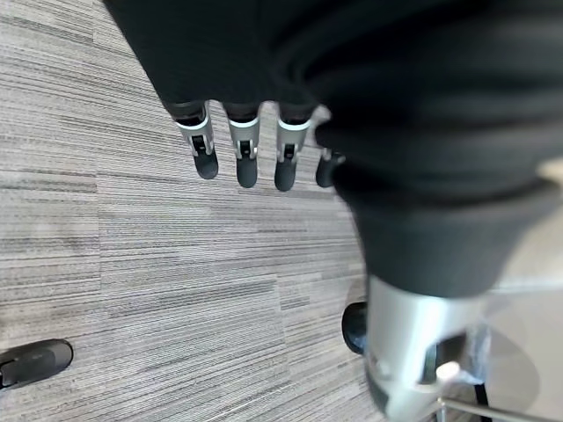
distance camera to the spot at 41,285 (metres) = 0.476
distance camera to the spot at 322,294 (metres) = 0.808
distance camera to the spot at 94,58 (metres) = 0.584
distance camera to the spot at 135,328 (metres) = 0.542
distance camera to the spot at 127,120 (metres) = 0.600
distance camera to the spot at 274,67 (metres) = 0.076
